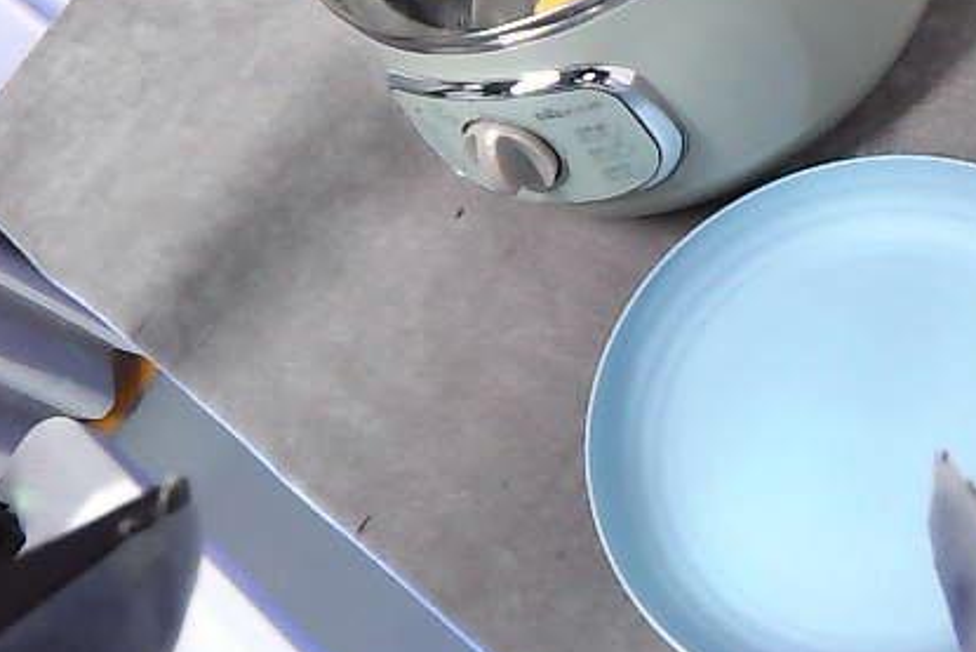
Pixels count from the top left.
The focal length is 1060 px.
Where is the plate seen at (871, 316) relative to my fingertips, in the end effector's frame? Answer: Right 11 cm, down 7 cm and forward 25 cm.
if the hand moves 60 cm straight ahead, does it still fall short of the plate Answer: No.
